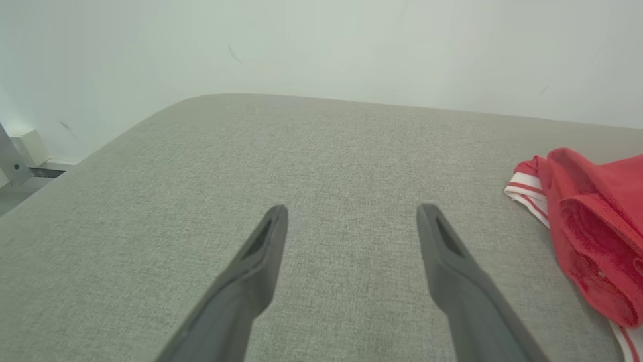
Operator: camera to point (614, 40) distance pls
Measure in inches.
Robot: 19.6in
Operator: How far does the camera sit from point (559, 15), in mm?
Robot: 502mm
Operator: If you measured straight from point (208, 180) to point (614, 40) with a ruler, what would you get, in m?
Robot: 0.670m
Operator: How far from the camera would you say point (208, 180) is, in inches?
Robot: 11.6in
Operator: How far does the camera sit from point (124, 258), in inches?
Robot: 8.9in
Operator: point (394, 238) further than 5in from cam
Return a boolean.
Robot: true
